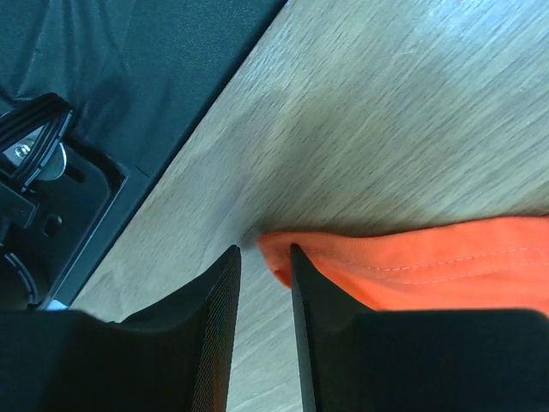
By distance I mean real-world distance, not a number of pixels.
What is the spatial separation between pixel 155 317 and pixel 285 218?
8.0cm

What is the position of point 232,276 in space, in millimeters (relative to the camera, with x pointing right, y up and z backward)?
(-15, -24, -118)

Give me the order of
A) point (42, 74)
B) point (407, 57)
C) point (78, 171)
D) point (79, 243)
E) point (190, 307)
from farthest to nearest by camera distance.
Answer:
point (79, 243)
point (78, 171)
point (42, 74)
point (407, 57)
point (190, 307)

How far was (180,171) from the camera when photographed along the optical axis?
14.2 cm

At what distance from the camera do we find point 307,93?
117 mm

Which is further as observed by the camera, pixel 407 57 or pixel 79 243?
pixel 79 243

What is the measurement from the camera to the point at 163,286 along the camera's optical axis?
0.179 meters

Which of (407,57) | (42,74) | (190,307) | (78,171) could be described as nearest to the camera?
(190,307)

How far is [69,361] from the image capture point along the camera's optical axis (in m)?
0.034

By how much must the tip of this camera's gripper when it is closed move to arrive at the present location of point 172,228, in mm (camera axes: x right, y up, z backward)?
(-43, 10, -9)

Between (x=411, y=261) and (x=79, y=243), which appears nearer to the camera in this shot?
(x=411, y=261)

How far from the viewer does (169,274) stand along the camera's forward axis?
17.4 cm

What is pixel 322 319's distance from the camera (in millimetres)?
71

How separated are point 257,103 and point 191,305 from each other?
0.074 metres

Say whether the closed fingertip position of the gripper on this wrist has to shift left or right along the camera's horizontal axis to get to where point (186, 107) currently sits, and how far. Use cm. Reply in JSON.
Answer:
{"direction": "left", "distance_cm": 2.9}

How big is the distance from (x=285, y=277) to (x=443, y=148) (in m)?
0.086

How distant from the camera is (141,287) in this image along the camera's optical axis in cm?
18.3

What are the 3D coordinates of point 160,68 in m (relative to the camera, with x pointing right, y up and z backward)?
(-0.042, 0.051, -0.121)

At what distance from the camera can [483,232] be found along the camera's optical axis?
13.1cm

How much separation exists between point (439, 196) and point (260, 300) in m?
0.098

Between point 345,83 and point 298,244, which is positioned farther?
point 298,244

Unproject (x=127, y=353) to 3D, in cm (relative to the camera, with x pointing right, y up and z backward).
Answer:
(-2.1, -2.0, -4.6)

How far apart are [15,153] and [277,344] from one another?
15.9cm

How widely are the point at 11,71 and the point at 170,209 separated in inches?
3.14

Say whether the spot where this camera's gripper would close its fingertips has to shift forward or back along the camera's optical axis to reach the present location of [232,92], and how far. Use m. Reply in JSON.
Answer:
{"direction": "back", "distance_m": 0.028}

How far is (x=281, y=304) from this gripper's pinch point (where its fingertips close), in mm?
37

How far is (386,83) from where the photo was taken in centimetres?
11.1
